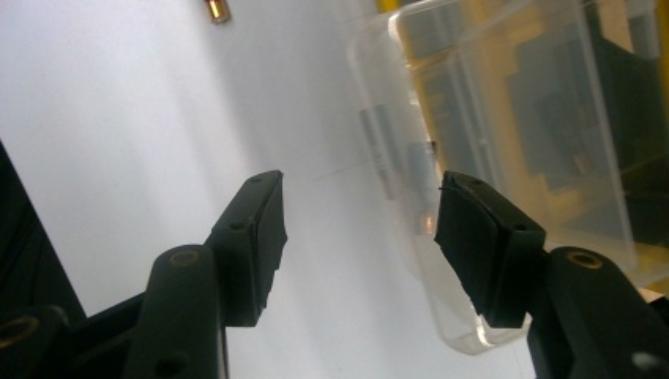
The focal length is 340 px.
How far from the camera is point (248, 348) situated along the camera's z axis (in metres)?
0.30

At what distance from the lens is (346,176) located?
308mm

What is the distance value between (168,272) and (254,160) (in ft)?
0.76

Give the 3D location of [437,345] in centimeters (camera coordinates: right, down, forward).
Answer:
(10.3, 15.5, 33.9)

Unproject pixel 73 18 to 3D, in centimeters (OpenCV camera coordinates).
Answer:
(-19.5, -12.8, 25.5)

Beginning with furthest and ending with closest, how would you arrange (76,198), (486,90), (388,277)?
1. (388,277)
2. (76,198)
3. (486,90)

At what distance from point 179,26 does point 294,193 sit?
6.39 inches

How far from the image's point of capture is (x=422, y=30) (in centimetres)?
25.8

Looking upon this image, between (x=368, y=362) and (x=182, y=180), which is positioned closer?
(x=182, y=180)

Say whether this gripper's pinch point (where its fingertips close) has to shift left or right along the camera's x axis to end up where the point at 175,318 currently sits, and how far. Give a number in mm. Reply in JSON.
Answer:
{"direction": "left", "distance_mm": 34}

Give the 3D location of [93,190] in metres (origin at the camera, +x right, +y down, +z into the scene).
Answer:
(-0.189, 0.001, 0.268)

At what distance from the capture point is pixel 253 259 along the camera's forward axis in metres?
0.08

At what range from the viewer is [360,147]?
0.31 metres

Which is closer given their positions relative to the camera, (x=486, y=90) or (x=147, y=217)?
(x=486, y=90)

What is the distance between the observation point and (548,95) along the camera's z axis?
0.642 ft

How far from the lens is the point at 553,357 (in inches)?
2.53

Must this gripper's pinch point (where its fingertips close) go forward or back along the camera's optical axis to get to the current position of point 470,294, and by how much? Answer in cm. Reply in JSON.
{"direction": "back", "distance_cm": 2.3}

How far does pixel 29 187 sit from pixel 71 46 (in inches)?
4.39

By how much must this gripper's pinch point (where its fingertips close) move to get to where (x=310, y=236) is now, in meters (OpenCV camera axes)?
(-0.030, 0.035, 0.194)

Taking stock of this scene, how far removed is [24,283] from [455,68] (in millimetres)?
427

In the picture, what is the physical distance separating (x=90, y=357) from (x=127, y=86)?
0.26m

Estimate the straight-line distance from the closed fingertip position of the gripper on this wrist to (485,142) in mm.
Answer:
134

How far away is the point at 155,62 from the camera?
0.883 feet

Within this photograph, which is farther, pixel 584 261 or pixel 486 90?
pixel 486 90

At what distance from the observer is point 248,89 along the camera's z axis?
28.5 centimetres

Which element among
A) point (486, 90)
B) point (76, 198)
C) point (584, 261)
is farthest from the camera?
point (76, 198)
